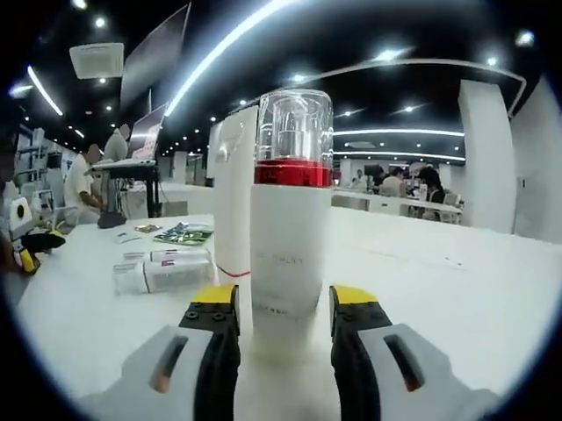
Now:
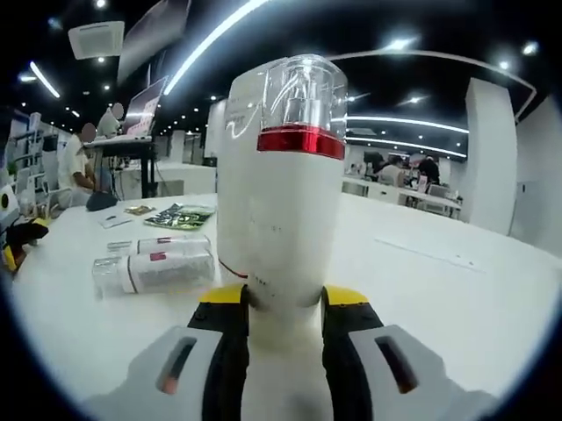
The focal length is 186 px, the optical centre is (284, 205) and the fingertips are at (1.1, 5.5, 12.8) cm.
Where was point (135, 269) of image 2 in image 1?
[149, 273]
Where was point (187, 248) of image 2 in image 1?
[192, 257]
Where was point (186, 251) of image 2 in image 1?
[191, 259]
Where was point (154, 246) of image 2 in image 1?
[165, 256]
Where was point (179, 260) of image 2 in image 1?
[186, 266]
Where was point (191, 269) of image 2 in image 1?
[196, 273]
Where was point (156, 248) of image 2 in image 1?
[166, 257]
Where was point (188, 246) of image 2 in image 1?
[192, 255]
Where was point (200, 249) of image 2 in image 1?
[202, 258]
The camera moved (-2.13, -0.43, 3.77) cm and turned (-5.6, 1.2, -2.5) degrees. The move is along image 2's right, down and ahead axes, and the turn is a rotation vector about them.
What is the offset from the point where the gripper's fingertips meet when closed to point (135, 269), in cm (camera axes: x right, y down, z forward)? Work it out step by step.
In image 1: (149, 273)
Lens distortion: noticeable, but triangulation still works here
Corrected for the turn = (149, 273) rotated by (5.6, -1.2, 2.5) degrees = (145, 248)
Shift in y = 248 - 269 = -21 px
Pixels from centre = 248 - 205 = 43 px
Depth = (focal length · move down - pixels from centre · move ahead) / shift = (186 · (-0.43) - 43 · 3.77) / (-21) = (-79.98 - 162.11) / (-21) = -242.09 / (-21) = 11.5 cm
Right of the camera ≈ -13.0 cm
Down from the camera ≈ 5.6 cm
From the fingertips = (right, down, depth) - fingertips = (-13.0, 5.6, 11.5) - (1.1, 5.5, 12.8) = (-14.1, 0.1, -1.3) cm
If I closed now, would that point be between the fingertips? no
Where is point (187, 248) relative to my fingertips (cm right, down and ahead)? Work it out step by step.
In image 1: (192, 257)
Lens distortion: too large to triangulate
Depth ≈ 15.6 cm
Right of the camera ≈ -9.2 cm
Down from the camera ≈ 4.1 cm
From the fingertips = (right, down, depth) - fingertips = (-9.2, 4.1, 15.6) - (1.1, 5.5, 12.8) = (-10.3, -1.4, 2.8) cm
If I closed now, would that point be between the fingertips? no
